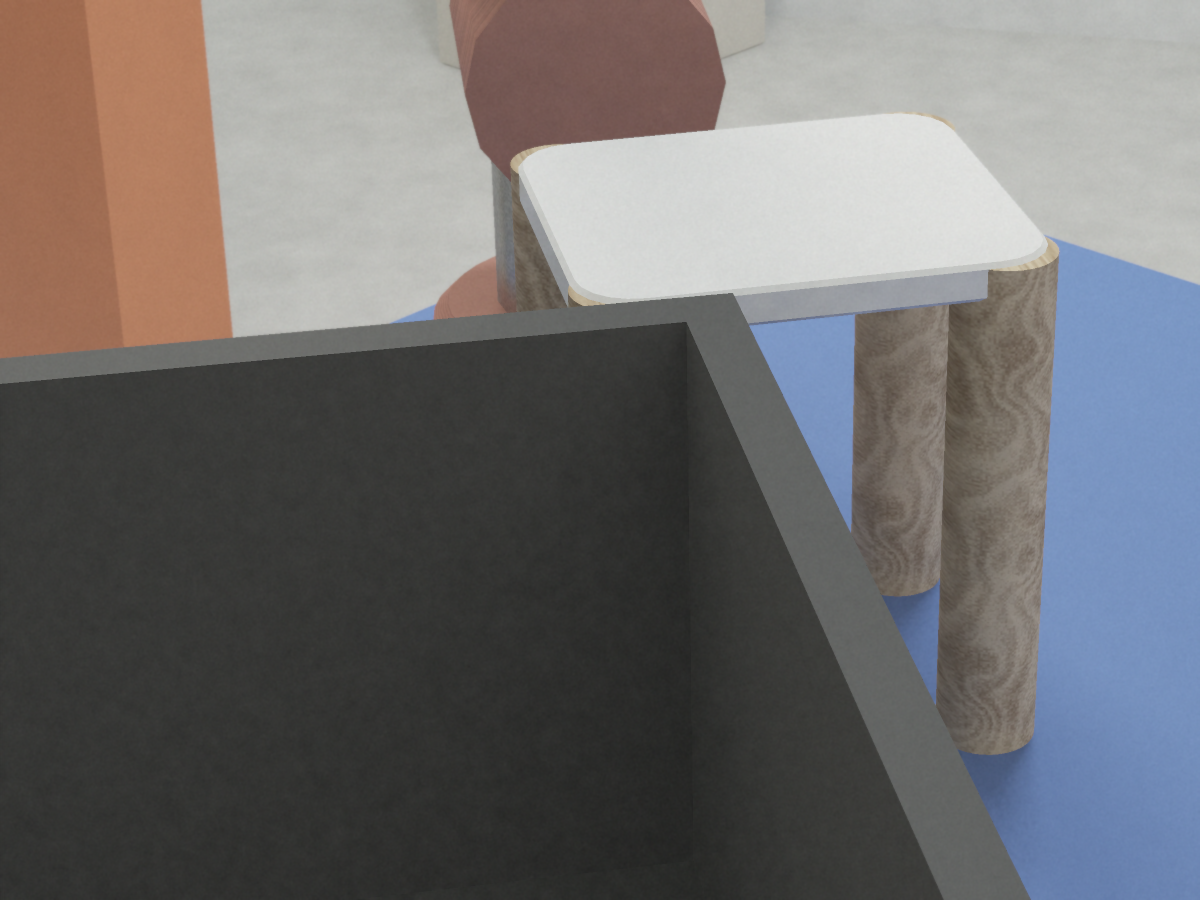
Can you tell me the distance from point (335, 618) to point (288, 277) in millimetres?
2233

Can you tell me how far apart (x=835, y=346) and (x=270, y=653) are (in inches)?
11.35

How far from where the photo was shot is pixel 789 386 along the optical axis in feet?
2.47

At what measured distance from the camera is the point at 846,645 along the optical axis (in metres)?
0.41

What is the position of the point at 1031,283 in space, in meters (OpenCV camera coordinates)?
(0.083, -0.032, 0.545)

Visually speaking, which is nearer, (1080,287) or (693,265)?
(693,265)

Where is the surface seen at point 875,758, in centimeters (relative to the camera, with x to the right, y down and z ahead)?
(3.7, 4.2, 38.2)

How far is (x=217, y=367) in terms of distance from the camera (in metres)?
0.49

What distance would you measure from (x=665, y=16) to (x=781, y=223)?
10.9 centimetres

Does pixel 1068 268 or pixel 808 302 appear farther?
pixel 1068 268

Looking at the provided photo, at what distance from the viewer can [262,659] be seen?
52.2 cm

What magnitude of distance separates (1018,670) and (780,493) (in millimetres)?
156

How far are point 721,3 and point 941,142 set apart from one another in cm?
265.1

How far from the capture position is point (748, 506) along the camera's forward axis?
0.46 metres

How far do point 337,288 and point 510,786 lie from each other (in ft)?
7.17

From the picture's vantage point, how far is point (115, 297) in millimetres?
2030

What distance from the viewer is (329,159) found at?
3.00 metres

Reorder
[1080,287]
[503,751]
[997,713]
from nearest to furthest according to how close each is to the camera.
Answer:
1. [503,751]
2. [997,713]
3. [1080,287]

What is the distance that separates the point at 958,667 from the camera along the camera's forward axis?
58.7 centimetres

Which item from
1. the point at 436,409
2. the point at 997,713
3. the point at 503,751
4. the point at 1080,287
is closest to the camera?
the point at 436,409

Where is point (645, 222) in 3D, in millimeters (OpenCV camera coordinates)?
(9, -46, 566)

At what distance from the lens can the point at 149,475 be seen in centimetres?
50.1
